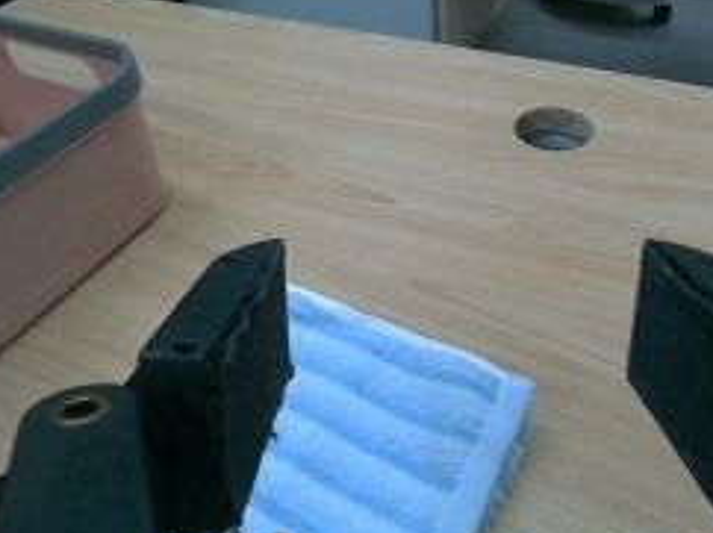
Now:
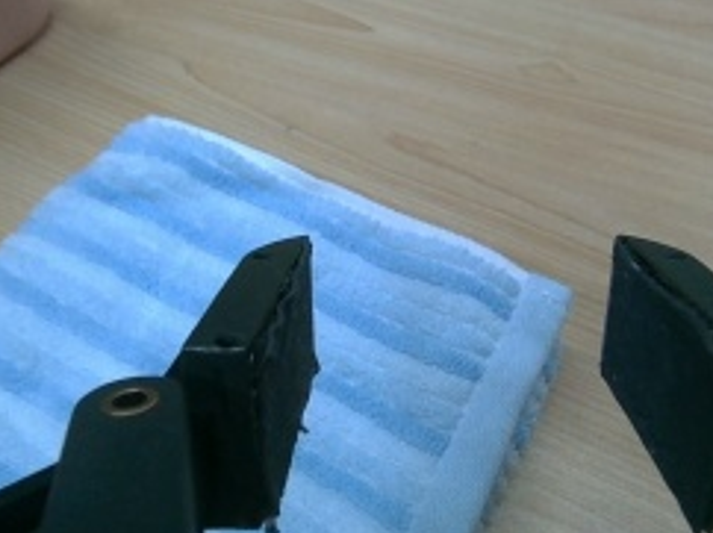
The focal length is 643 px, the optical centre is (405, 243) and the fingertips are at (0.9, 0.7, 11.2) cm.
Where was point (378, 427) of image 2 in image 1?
[412, 477]
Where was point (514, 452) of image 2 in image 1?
[501, 490]
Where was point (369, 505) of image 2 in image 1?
[407, 524]
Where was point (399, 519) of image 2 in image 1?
[427, 532]
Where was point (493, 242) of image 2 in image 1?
[484, 353]
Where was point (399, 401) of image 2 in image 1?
[425, 459]
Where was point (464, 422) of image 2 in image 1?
[466, 469]
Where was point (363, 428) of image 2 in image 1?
[402, 478]
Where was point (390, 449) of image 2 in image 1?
[420, 489]
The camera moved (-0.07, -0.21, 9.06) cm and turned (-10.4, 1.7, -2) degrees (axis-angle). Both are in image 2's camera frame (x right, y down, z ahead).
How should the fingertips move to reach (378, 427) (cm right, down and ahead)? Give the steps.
In image 1: (412, 477)
Lens distortion: small
Corrected for the turn = (412, 477) rotated by (10.4, -1.7, 2) degrees = (387, 352)
Parallax in y = 352 - 427 = -75 px
Pixels from centre = 352 - 243 = 109 px
Depth = (focal length · move down - pixels from centre · move ahead) / parallax = (643 · (-0.21) - 109 · 9.06) / (-75) = (-135.03 - 987.54) / (-75) = -1122.57 / (-75) = 15.0 cm
Right of the camera = (x - centre x) · depth / focal length = (378 - 405) · 15.0 / 643 = -0.6 cm
Down from the camera = (y - centre y) · depth / focal length = (427 - 243) · 15.0 / 643 = 4.3 cm
From the fingertips = (right, down, depth) - fingertips = (-0.6, 4.3, 15.0) - (0.9, 0.7, 11.2) = (-1.5, 3.6, 3.8) cm
Is that point where the fingertips would close? no
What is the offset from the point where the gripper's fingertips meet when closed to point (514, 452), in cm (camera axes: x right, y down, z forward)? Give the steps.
In image 1: (501, 490)
Lens distortion: small
Corrected for the turn = (501, 490) rotated by (10.4, -1.7, 2) degrees = (471, 366)
Parallax in y = 366 - 452 = -86 px
Pixels from centre = 366 - 243 = 123 px
Depth = (focal length · move down - pixels from centre · move ahead) / parallax = (643 · (-0.21) - 123 · 9.06) / (-86) = (-135.03 - 1114.38) / (-86) = -1249.41 / (-86) = 14.5 cm
Right of the camera = (x - centre x) · depth / focal length = (514 - 405) · 14.5 / 643 = 2.5 cm
Down from the camera = (y - centre y) · depth / focal length = (452 - 243) · 14.5 / 643 = 4.7 cm
From the fingertips = (right, down, depth) - fingertips = (2.5, 4.7, 14.5) - (0.9, 0.7, 11.2) = (1.6, 4.0, 3.3) cm
Is that point where the fingertips would close? no
